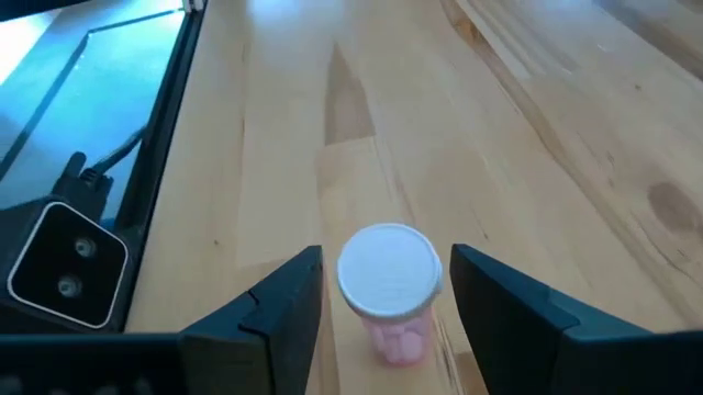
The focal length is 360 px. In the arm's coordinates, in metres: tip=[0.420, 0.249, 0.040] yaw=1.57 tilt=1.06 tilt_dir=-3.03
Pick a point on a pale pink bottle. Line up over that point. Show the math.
Pale pink bottle: pixel (389, 264)
Spot straight below the gripper: (393, 258)
Gap right in the image ≈ 0.000 m
Gap up in the image ≈ -0.010 m
Image right, in the arm's axes = (cos(yaw), sin(yaw)) = (cos(1.57), sin(1.57)) = (0.001, 1.000)
Image up, in the arm's axes = (-sin(yaw), cos(yaw)) = (-1.000, 0.001)
Move = gap right · image right + gap up · image up = 0.000 · (0.001, 1.000) + (-0.010) · (-1.000, 0.001) = (0.010, 0.000) m
Target = tip + move = (0.420, 0.249) + (0.010, 0.000) = (0.430, 0.249) m
Distance to move = √(0.010² + 0.000²) = 0.010 m
Lined up before the move (within 0.02 m)? 0.010 < 0.02, so yes
